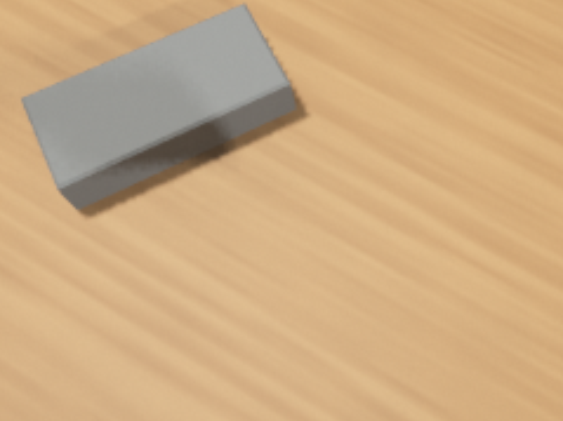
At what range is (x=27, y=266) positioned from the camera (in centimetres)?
22.1

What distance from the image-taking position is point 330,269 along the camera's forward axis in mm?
211

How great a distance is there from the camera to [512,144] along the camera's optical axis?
217 millimetres

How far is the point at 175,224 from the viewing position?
0.220m

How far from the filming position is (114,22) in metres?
0.246

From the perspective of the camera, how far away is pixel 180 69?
0.720ft

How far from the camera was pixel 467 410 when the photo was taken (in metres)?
0.194

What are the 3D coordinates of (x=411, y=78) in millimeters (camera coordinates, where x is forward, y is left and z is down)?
(228, -36, -37)

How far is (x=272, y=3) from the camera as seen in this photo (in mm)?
243

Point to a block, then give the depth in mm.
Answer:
(159, 107), 216 mm
